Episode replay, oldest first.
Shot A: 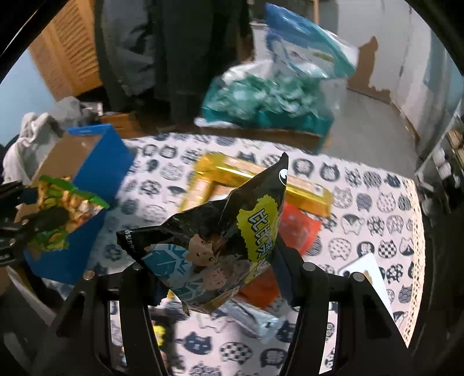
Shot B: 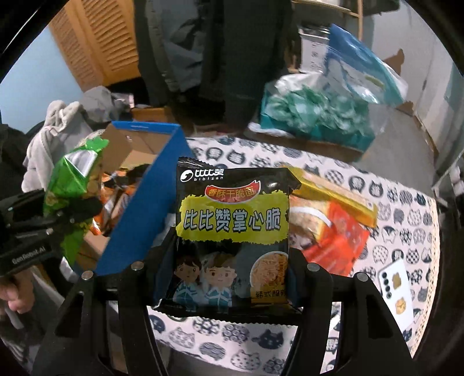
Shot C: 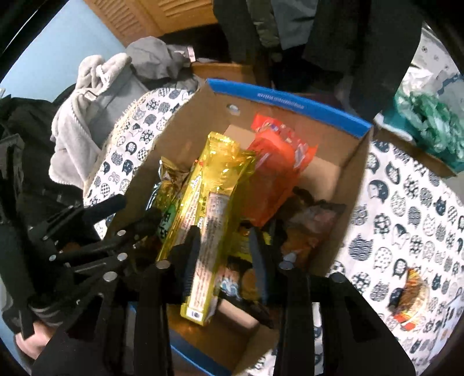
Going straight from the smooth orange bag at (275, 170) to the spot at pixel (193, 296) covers 15 centimetres.
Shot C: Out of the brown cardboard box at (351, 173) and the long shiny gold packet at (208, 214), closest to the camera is the long shiny gold packet.
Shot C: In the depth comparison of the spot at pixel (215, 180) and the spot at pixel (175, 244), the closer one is the spot at pixel (215, 180).
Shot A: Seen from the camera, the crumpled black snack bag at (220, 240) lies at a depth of 8 centimetres.
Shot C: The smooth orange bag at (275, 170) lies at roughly 17 centimetres from the camera.
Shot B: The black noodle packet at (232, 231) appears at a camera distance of 9 centimetres.
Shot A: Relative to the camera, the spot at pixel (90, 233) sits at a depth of 25 centimetres.
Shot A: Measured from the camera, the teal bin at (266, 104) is 36 centimetres away.
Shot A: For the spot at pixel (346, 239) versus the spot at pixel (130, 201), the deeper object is the spot at pixel (130, 201).
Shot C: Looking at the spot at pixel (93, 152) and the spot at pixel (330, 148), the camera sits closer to the spot at pixel (330, 148).
